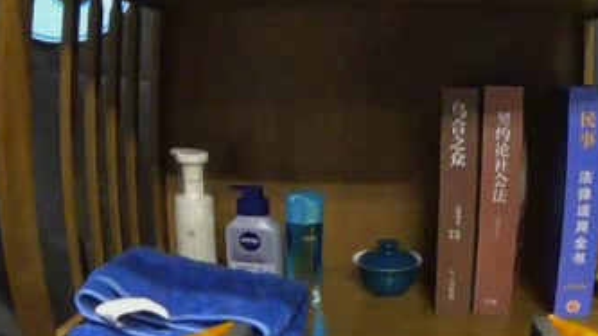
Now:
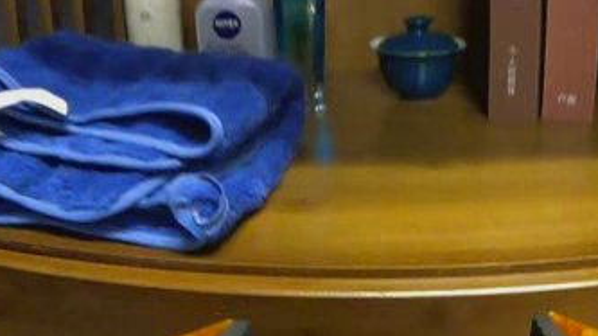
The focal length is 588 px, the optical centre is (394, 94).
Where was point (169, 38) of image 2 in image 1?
[208, 249]
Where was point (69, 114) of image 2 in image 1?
[168, 316]
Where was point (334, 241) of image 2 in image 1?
out of view
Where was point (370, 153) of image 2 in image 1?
out of view
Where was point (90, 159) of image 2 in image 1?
out of view
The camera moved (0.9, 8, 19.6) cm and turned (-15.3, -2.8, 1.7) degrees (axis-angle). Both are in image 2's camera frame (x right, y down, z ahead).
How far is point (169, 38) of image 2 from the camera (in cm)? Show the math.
In image 1: (208, 249)
Lens distortion: too large to triangulate
Depth by eye: about 43.4 cm
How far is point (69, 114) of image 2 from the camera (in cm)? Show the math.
In image 1: (168, 316)
Lens distortion: too large to triangulate
Depth by eye: about 26.3 cm
